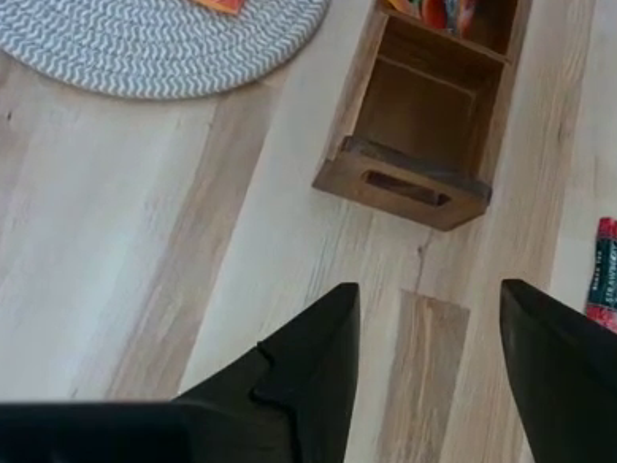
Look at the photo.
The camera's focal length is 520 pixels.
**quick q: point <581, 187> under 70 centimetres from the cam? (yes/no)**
yes

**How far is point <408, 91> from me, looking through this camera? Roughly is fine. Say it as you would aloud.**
twenty-eight centimetres

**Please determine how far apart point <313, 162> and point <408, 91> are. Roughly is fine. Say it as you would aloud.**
seven centimetres

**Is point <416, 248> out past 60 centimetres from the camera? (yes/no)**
no

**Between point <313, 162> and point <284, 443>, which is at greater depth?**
point <313, 162>

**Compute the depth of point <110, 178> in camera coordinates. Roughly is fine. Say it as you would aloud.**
twenty-six centimetres

